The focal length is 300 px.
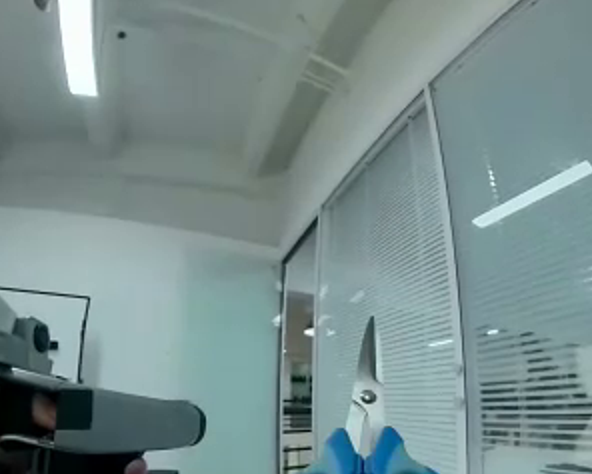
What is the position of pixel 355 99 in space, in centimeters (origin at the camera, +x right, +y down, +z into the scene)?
(34.5, -90.7, 197.4)

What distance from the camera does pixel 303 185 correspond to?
2535 millimetres

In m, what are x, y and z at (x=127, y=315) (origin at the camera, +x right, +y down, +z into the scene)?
(-1.318, 0.523, 2.240)

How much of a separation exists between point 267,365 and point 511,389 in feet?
6.729

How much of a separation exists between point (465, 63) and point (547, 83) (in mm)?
454

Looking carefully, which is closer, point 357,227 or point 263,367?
point 357,227

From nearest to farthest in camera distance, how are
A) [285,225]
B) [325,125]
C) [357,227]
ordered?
[357,227], [325,125], [285,225]

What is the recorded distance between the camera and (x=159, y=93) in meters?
2.604

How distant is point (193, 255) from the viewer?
2580 mm

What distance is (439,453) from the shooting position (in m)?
0.646

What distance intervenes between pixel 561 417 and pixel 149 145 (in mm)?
3489

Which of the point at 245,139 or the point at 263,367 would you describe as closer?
the point at 263,367

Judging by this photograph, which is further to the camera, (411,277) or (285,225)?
(285,225)

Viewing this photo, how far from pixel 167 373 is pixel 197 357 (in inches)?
10.02

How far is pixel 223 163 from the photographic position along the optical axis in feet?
10.170

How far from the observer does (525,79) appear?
0.763m

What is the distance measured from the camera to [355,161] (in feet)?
5.646

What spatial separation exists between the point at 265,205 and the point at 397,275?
6.719 feet

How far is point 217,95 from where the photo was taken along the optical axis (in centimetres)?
265.9

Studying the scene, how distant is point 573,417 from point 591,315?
0.729ft

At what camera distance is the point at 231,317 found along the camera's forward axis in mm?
2416

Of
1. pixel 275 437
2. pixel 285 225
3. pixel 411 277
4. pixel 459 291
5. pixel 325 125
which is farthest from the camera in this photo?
pixel 285 225

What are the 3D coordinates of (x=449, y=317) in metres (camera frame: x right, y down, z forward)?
(0.450, 0.222, 0.795)
